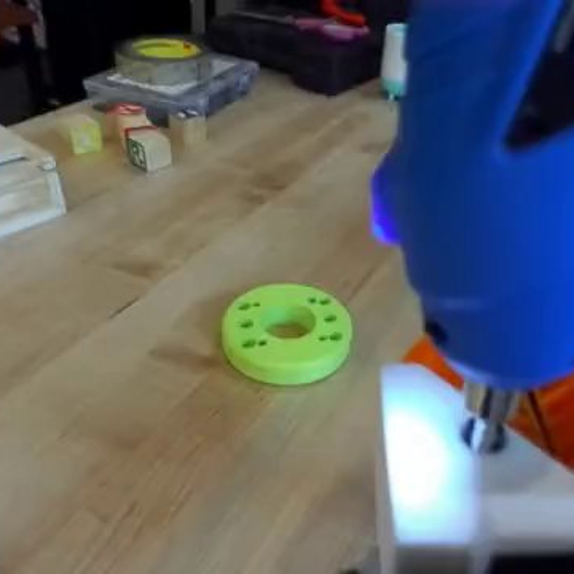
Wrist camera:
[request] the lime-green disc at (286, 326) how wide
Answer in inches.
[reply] 3.4in.
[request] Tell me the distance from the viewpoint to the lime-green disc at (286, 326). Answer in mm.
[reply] 413mm.
